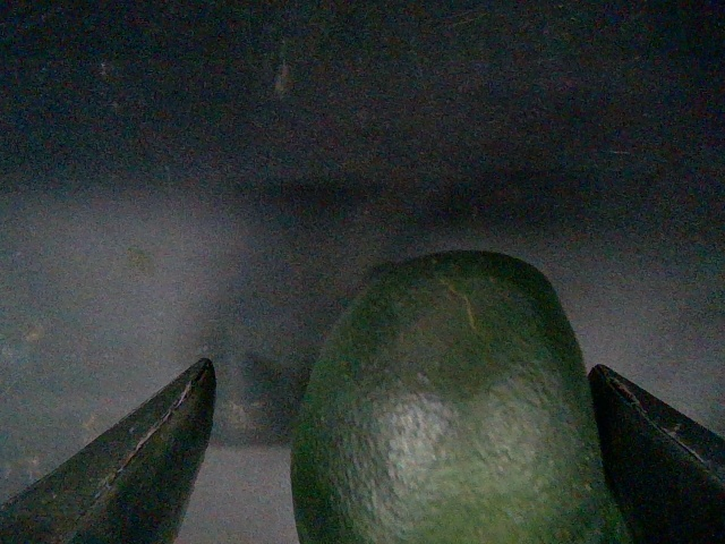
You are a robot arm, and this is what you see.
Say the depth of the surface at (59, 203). 0.108 m
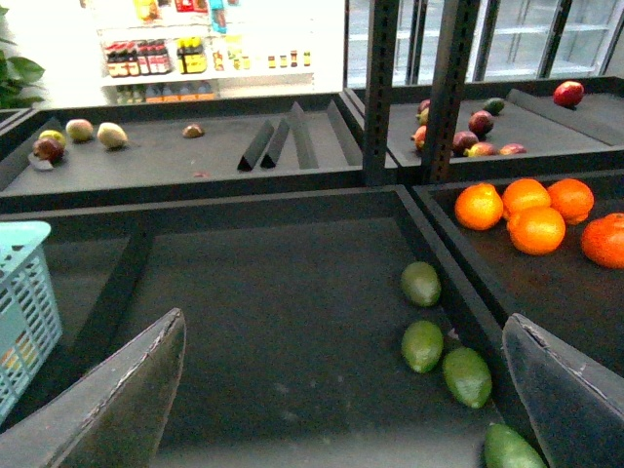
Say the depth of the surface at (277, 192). 0.949 m
